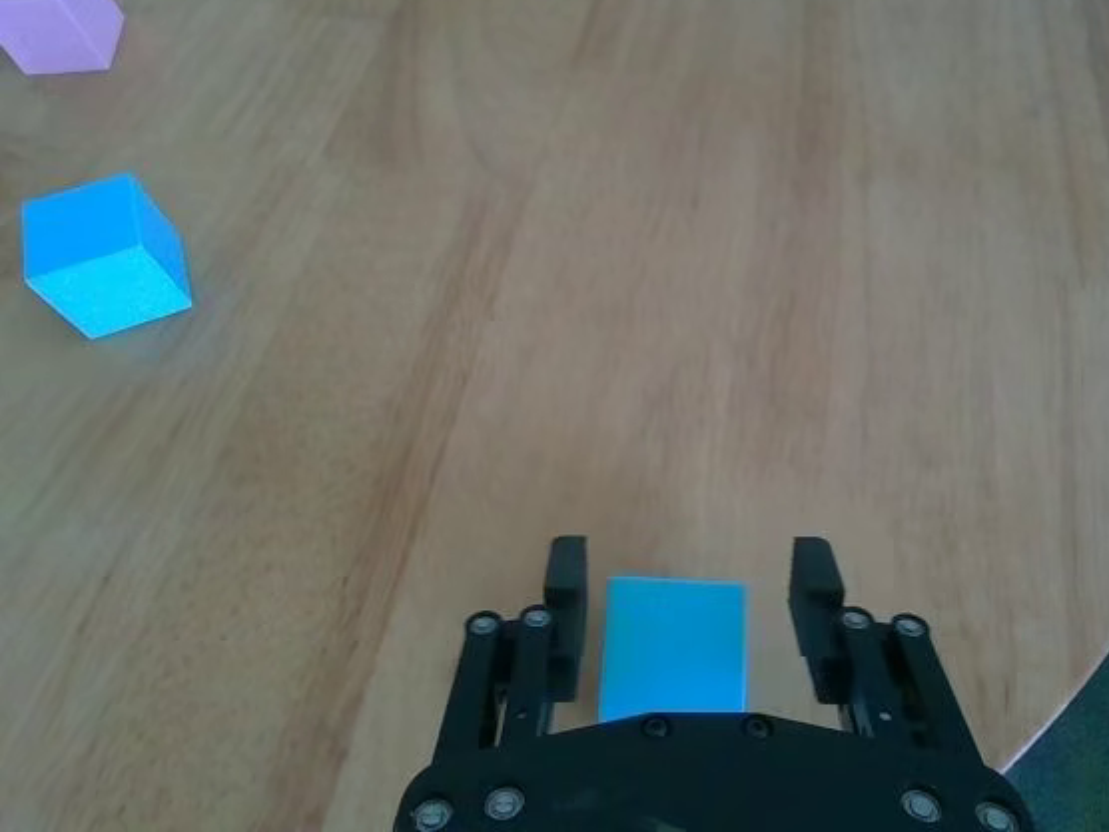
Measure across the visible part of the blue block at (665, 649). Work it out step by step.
Physical span ≈ 3.0 cm
Edges: (603, 649), (746, 649)
Span in the image = 746 - 603 = 143 px
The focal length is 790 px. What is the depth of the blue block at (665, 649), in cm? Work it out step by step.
Depth = focal length × physical span / span in the image = 790 × 3.0 / 143 = 16.6 cm
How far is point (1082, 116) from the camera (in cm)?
28.7
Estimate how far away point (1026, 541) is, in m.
0.208
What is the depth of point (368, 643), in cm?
19.3
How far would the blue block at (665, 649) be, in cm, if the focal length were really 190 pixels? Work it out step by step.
Depth = focal length × physical span / span in the image = 190 × 3.0 / 143 = 4.0 cm
